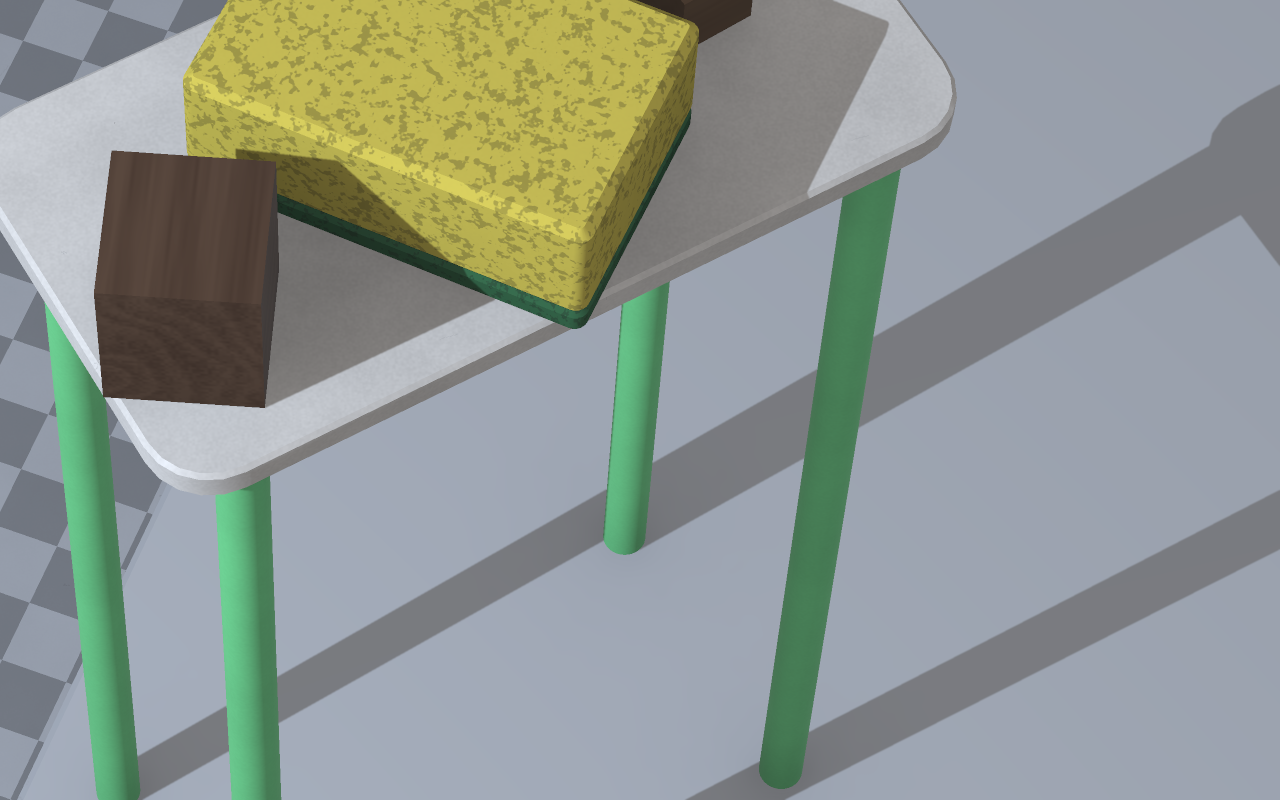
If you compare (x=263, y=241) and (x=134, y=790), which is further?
(x=134, y=790)

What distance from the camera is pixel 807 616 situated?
122.3 centimetres

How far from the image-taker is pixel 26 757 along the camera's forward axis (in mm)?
2117

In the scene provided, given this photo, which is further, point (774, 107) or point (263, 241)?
point (774, 107)

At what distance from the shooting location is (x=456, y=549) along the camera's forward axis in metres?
1.33

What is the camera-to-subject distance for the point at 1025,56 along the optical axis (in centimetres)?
142.1

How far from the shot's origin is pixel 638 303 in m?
1.23

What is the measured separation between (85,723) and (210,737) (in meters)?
0.03

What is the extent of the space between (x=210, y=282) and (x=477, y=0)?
0.280 ft

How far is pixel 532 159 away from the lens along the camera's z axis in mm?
994

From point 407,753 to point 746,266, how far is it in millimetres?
173

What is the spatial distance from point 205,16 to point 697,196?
1.30 m

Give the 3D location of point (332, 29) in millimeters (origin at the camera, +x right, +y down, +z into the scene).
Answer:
(-60, -73, 1007)

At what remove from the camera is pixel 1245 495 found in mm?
1353

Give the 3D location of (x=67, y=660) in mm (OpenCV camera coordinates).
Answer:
(-239, 109, 2140)

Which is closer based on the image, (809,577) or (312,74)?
(312,74)

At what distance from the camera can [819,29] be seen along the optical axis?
1055mm

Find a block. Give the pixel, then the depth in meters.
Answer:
(187, 279), 0.972 meters
